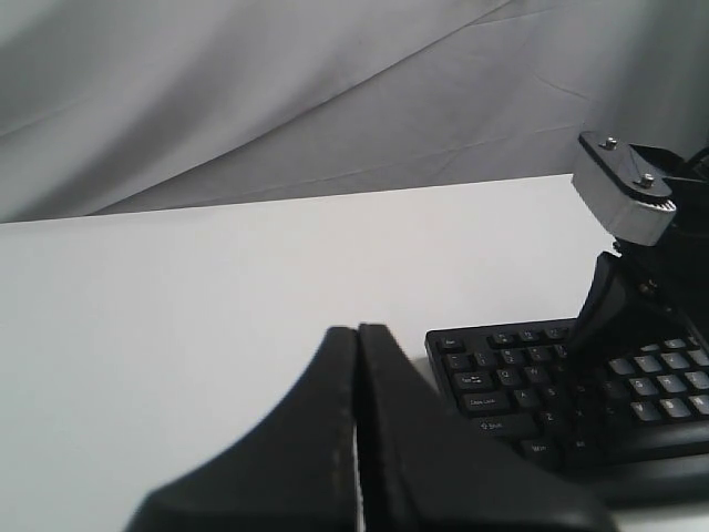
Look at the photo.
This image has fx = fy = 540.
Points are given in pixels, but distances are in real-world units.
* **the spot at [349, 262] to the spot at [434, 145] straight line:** 62.7 cm
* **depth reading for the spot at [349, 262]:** 51.7 cm
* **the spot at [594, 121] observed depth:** 110.5 cm
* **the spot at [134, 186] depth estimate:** 98.4 cm
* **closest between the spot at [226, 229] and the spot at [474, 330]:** the spot at [474, 330]
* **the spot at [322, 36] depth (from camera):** 91.2 cm
